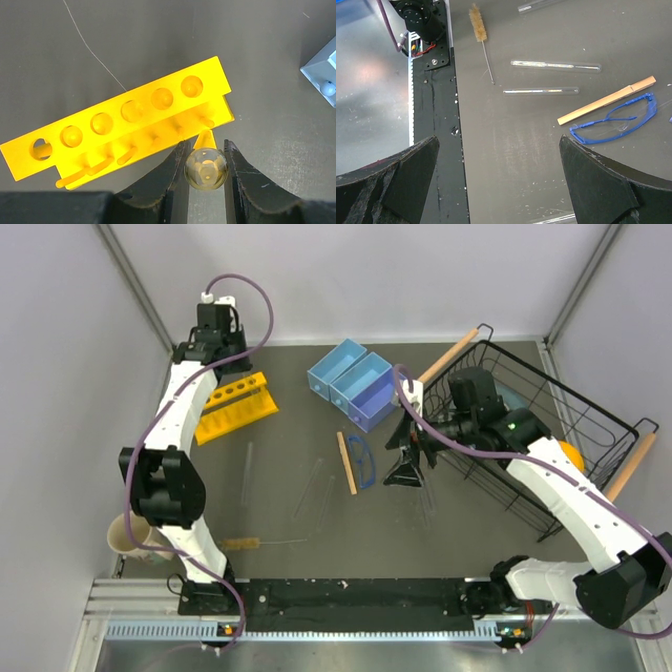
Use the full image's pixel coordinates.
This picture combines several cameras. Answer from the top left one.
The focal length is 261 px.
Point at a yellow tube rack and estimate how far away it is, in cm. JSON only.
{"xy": [118, 124], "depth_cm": 25.6}
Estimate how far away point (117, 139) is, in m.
0.325
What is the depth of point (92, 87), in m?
0.341
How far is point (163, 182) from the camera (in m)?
0.087
